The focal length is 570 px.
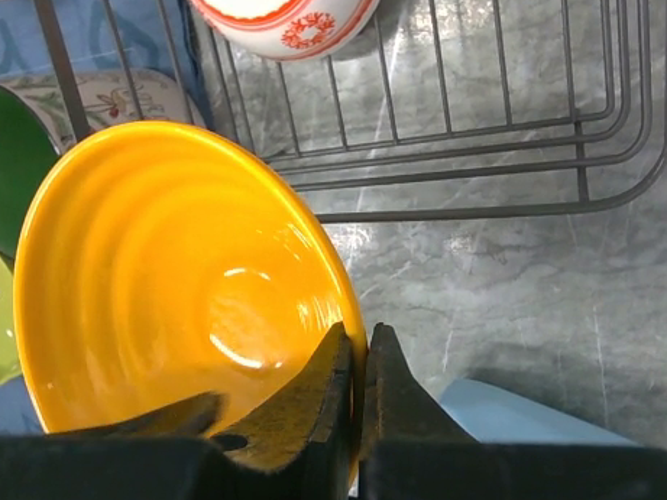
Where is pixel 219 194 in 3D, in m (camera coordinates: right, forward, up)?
(-0.034, 0.176, 0.017)

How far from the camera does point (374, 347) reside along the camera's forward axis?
122 mm

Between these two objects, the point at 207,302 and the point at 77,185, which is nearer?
the point at 77,185

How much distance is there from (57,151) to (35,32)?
0.593 ft

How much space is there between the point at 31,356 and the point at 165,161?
0.080m

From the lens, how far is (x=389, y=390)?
0.095m

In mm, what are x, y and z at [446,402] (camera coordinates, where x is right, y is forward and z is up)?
(62, 308, -84)

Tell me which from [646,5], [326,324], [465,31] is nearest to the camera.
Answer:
[326,324]

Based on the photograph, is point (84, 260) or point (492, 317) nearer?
point (84, 260)

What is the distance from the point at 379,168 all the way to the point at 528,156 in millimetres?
86

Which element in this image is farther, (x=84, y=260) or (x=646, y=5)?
(x=646, y=5)

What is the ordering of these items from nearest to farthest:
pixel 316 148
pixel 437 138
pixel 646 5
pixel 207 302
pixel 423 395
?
1. pixel 423 395
2. pixel 207 302
3. pixel 646 5
4. pixel 437 138
5. pixel 316 148

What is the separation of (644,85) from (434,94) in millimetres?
104

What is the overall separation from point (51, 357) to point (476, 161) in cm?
22.2

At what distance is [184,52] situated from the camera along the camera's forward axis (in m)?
0.367

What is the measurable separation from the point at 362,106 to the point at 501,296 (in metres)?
0.136

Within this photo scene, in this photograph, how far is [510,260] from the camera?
1.036 ft

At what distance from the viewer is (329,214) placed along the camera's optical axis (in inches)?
14.22

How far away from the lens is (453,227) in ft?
1.068

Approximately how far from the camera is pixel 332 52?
29.8 centimetres

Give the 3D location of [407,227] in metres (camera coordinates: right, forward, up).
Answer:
(0.045, 0.339, 0.013)

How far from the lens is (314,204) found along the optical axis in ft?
1.196

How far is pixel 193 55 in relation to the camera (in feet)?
1.202
